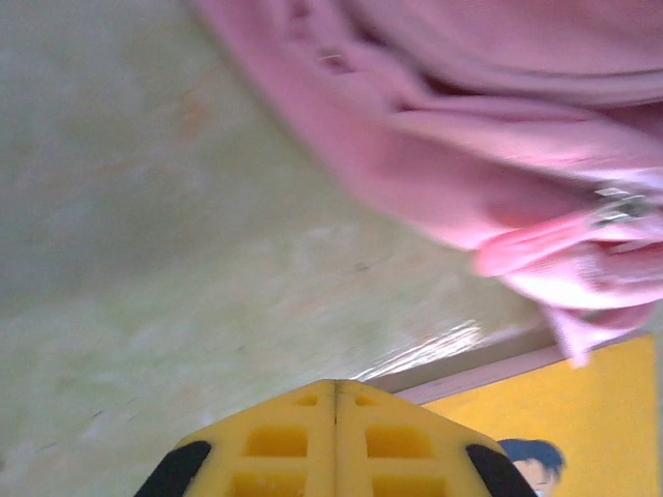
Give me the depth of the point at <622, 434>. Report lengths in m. 0.185 metres
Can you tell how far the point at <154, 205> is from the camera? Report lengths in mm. 130 millimetres
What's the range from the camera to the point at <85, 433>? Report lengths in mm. 133 millimetres
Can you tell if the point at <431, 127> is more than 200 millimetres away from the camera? Nope
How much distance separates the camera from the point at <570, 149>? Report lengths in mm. 111 millimetres
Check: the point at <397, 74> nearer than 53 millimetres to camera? Nope
